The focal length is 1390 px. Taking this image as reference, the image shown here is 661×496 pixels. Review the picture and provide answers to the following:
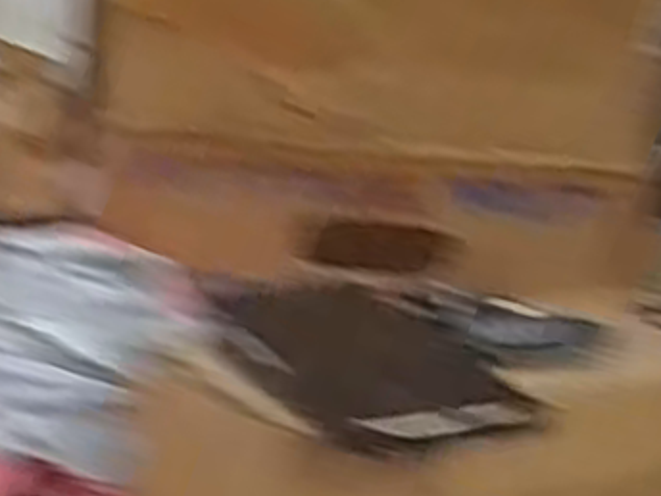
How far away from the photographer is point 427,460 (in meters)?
0.516

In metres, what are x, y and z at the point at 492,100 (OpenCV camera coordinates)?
(0.093, -0.084, 0.801)

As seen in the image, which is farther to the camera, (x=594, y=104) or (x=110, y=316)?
(x=594, y=104)

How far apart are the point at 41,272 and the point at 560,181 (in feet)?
1.040

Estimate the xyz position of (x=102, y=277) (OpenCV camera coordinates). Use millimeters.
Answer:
(-104, 14, 648)

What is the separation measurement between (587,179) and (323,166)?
6.03 inches

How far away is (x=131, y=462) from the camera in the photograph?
59.8 centimetres

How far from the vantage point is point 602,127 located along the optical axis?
2.621 feet

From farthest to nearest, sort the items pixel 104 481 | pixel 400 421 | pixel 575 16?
pixel 575 16 > pixel 104 481 > pixel 400 421

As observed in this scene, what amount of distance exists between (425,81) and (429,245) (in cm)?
9.7

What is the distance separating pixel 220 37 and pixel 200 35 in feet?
0.035

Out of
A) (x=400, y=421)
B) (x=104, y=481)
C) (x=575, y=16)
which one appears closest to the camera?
(x=400, y=421)

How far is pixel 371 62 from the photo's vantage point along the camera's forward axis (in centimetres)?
79.5

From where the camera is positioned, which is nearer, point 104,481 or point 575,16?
point 104,481

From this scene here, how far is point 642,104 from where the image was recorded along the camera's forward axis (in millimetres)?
793

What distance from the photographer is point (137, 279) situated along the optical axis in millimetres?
649

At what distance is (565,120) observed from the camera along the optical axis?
0.800 m

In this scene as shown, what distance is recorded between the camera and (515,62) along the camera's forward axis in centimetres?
79.3

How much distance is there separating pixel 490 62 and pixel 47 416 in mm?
334

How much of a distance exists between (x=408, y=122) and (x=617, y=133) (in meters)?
0.120

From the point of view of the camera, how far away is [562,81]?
794 mm

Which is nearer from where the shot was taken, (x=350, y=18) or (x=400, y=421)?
(x=400, y=421)

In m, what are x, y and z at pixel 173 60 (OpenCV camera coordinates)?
(-0.086, -0.103, 0.791)
